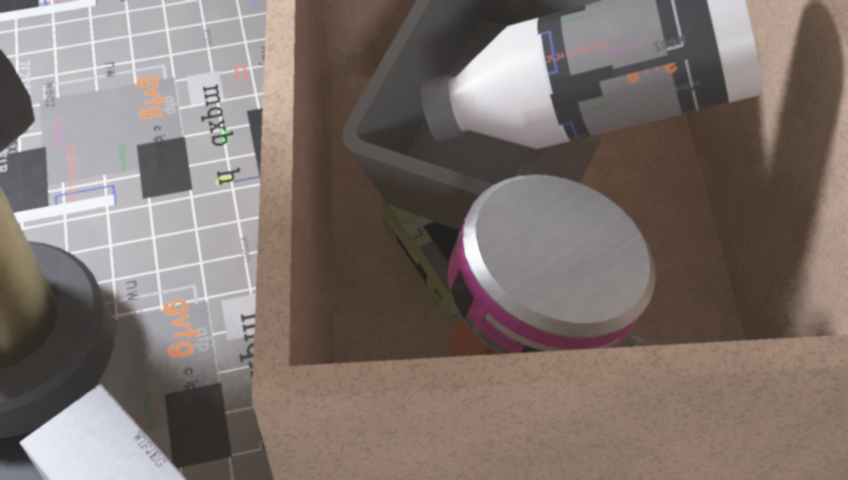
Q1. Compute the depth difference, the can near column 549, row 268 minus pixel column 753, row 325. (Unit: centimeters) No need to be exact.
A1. -16 centimetres

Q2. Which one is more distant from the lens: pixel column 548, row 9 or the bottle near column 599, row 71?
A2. pixel column 548, row 9

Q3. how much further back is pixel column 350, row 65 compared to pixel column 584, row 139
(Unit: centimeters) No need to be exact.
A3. 18 centimetres

